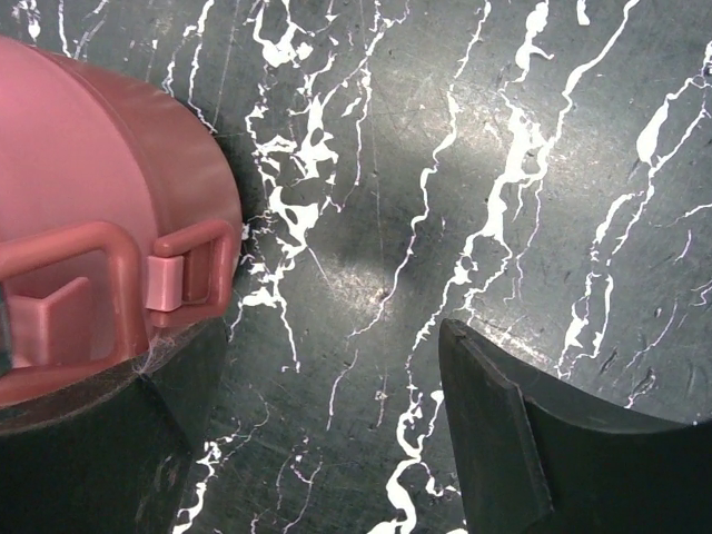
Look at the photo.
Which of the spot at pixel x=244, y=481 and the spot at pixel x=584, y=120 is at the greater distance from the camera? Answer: the spot at pixel x=244, y=481
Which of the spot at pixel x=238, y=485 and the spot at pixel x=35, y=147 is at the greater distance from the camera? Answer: the spot at pixel x=238, y=485
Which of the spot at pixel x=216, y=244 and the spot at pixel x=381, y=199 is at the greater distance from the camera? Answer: the spot at pixel x=381, y=199
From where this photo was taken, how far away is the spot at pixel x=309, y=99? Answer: 243 mm
